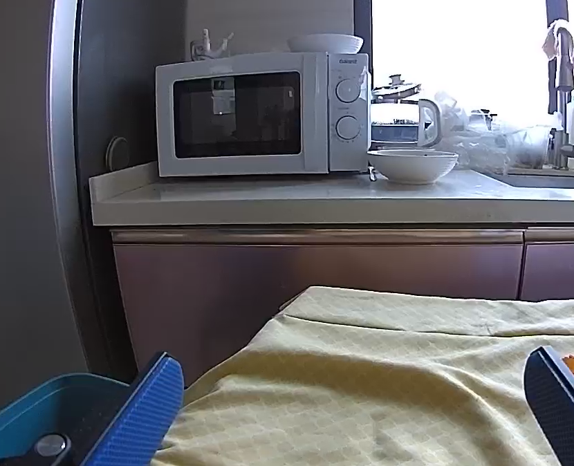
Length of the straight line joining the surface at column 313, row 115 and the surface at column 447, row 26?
About 715 mm
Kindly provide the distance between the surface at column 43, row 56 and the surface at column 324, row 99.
About 523 mm
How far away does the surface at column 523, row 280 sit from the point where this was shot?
About 639 mm
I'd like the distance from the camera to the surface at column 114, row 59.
About 770 mm
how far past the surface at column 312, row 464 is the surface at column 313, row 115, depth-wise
About 563 mm
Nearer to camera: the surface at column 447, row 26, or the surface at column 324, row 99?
The surface at column 324, row 99
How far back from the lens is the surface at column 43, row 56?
About 563 mm
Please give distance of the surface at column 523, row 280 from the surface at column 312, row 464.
About 563 mm
